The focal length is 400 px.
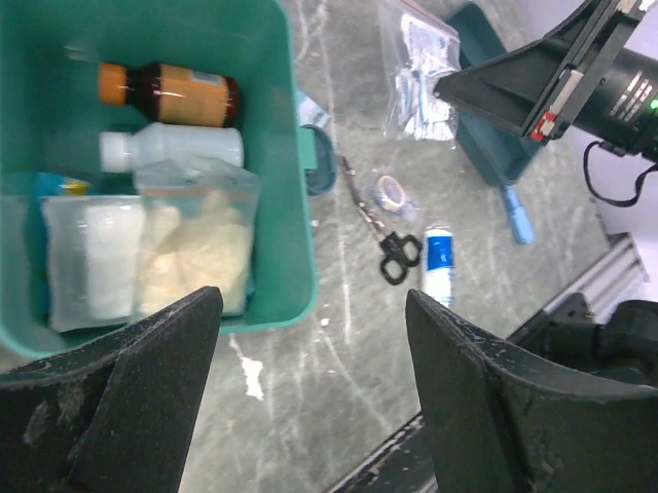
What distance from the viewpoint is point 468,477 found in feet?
0.281

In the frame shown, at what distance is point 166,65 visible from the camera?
301mm

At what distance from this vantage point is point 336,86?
428mm

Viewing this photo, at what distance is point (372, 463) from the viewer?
0.382 meters

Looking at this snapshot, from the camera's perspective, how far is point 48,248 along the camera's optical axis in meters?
0.261

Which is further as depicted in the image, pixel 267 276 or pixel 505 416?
pixel 267 276

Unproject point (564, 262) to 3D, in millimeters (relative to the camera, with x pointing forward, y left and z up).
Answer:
(577, -343, -19)

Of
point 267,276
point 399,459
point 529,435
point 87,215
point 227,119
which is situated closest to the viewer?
point 529,435

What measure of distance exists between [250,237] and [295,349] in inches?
4.71

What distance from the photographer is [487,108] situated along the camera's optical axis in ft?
0.979

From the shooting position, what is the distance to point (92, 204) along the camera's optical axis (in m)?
0.259

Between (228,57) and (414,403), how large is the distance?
0.368 metres

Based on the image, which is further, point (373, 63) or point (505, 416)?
point (373, 63)

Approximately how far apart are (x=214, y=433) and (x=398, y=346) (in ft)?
0.643

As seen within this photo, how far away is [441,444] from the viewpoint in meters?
0.105

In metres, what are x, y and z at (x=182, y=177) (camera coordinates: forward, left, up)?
(0.264, 0.095, 0.047)

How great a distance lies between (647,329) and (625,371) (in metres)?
0.049

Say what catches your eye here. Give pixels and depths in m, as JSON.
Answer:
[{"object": "white bottle", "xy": [176, 147], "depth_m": 0.292}, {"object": "brown bottle", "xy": [170, 91], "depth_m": 0.297}, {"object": "kit", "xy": [296, 123], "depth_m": 0.254}]
